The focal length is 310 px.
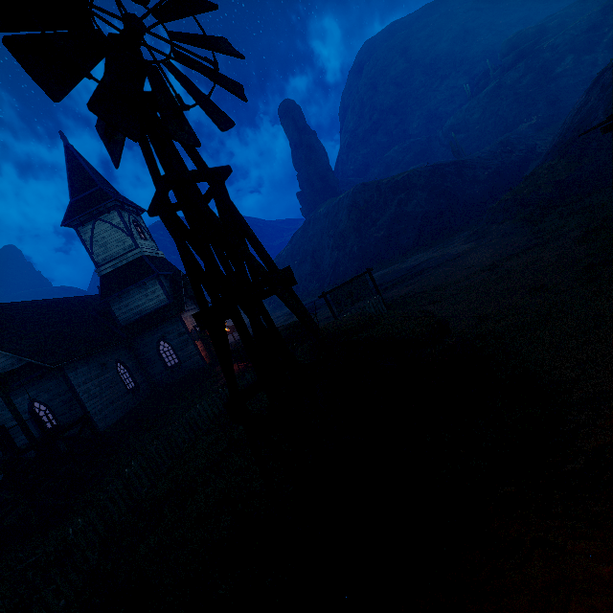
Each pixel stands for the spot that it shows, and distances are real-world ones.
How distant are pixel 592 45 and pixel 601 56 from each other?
295 centimetres

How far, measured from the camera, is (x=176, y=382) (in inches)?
844

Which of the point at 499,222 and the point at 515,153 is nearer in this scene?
the point at 499,222

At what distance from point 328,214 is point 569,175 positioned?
4127cm

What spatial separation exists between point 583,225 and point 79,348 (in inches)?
1003

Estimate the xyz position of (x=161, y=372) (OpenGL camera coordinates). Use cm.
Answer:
(-1005, -454, -2122)

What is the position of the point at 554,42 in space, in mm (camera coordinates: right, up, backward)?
(40315, 42966, -49906)

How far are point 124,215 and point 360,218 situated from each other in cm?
3348

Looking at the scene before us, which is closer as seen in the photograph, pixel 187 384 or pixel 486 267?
pixel 486 267

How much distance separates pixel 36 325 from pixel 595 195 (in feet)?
112

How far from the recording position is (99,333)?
19406 millimetres

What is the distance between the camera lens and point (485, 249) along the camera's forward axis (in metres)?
18.9

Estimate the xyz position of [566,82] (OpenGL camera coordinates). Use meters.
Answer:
(39.45, 33.93, -46.50)

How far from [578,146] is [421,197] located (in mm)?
17486

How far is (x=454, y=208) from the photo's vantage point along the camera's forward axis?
36688 mm

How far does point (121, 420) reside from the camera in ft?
56.6

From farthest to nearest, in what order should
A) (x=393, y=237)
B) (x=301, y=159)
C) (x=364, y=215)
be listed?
1. (x=301, y=159)
2. (x=364, y=215)
3. (x=393, y=237)

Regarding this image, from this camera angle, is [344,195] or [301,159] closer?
[344,195]

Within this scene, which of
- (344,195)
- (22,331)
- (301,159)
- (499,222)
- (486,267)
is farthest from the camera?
(301,159)

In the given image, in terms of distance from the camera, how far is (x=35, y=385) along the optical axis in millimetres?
15062

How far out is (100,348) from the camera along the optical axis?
57.2 feet

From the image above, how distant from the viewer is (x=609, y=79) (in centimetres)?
2319

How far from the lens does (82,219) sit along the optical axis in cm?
2039
